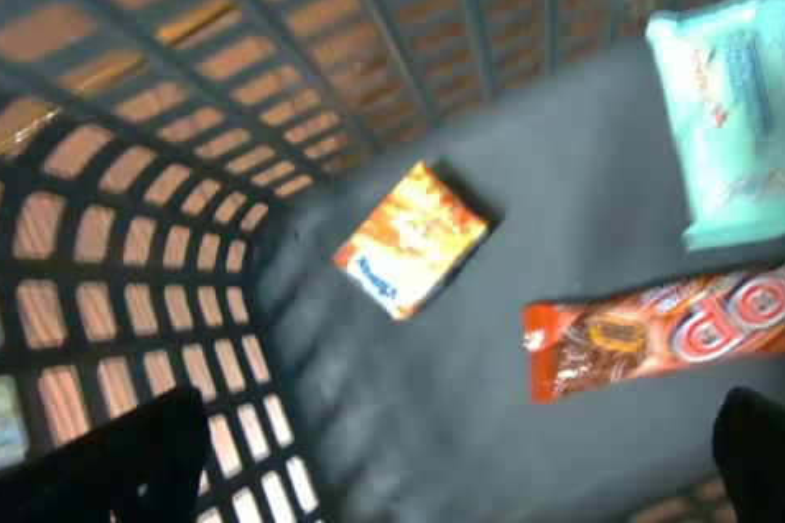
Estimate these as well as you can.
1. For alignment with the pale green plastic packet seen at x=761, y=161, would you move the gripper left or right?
Right.
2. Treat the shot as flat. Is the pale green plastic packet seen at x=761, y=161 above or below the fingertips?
Above.
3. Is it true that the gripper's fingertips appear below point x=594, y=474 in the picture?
No.
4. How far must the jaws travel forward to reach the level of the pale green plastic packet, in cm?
About 19.1 cm.
